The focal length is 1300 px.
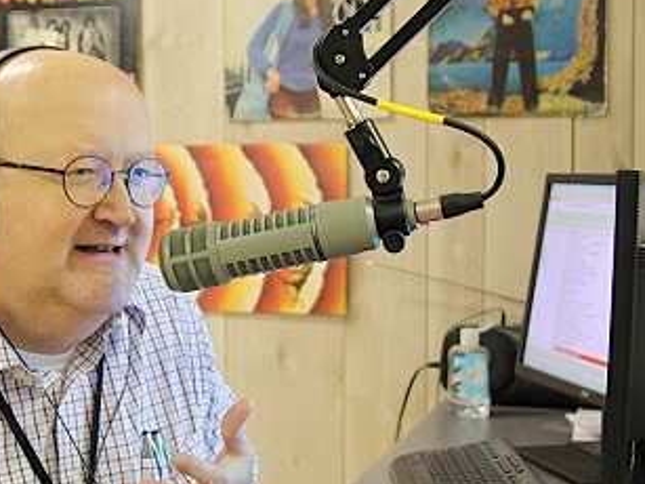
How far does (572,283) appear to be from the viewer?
1.91 meters

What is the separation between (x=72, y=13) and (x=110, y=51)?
12cm

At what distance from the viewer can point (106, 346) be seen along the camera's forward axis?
140cm

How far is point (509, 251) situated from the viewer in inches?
95.7

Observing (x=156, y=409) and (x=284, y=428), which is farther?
(x=284, y=428)

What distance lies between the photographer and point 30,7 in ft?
8.69

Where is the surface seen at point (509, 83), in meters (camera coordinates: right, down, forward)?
(0.34, -0.29, 2.39)

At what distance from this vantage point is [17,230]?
1264 millimetres

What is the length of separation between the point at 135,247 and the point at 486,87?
1.22 meters

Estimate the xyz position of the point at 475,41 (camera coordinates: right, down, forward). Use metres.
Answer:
(0.28, -0.37, 2.41)

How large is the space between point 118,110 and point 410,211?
51 centimetres

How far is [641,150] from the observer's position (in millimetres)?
2359

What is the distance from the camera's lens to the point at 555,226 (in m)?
2.01

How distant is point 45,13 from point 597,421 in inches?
55.2

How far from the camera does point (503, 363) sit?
2.23 metres

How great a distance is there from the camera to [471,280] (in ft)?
8.03

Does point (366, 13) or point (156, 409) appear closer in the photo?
point (366, 13)

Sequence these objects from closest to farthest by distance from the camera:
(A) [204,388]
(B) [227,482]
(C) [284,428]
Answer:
(B) [227,482], (A) [204,388], (C) [284,428]

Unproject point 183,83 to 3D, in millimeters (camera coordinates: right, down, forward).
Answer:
(-277, -315, 2575)

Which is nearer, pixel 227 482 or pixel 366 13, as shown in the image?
pixel 366 13

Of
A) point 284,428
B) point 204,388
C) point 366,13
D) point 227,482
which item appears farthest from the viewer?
point 284,428

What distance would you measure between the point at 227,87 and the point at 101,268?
1295 mm

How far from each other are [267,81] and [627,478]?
5.22 feet
